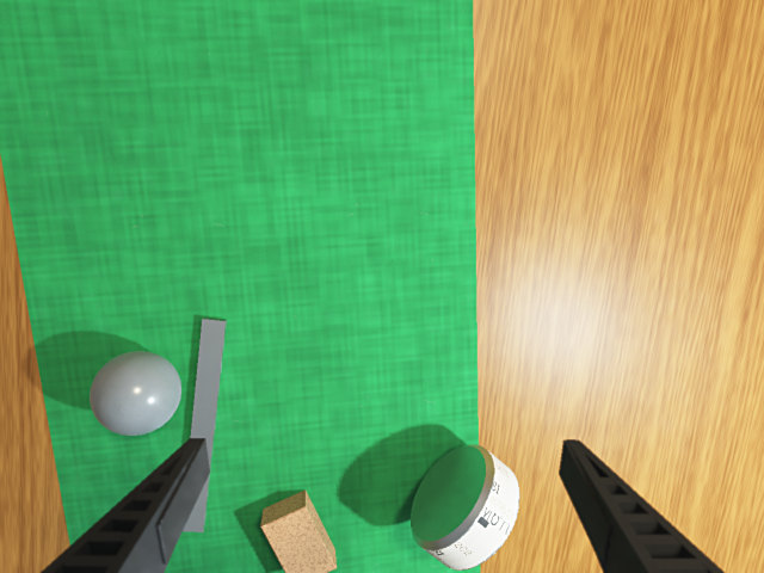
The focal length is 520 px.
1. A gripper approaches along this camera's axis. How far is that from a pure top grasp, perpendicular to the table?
13 degrees.
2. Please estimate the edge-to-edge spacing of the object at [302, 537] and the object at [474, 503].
6.8 cm.
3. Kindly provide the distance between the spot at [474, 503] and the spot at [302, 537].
13.9 cm.
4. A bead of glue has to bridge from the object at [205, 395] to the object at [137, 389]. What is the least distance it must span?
1.2 cm.
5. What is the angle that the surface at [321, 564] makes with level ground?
0 degrees.
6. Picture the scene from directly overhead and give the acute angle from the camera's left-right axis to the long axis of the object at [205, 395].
81 degrees.
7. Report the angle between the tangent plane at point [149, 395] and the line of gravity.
54 degrees.
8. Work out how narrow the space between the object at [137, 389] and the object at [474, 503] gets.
19.3 cm.
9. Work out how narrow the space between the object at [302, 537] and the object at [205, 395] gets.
4.3 cm.
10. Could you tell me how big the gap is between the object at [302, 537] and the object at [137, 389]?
10.9 cm.
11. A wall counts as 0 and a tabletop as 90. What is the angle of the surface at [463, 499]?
0 degrees.
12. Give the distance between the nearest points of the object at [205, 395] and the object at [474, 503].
15.7 cm.
